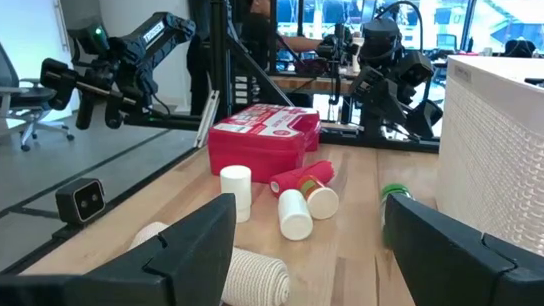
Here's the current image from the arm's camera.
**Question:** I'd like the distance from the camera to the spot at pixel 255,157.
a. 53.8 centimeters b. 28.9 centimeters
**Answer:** a

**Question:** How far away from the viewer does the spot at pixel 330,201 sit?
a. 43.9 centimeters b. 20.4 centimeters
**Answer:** a

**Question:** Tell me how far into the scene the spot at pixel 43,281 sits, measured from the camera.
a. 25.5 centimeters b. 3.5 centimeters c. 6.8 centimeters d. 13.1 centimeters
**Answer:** b

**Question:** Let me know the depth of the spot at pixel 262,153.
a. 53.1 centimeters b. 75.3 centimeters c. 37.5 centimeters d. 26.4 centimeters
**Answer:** a

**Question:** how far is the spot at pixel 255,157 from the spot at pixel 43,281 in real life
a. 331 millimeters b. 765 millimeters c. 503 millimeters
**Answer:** c

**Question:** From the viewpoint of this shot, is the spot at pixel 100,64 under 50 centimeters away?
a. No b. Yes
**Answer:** a

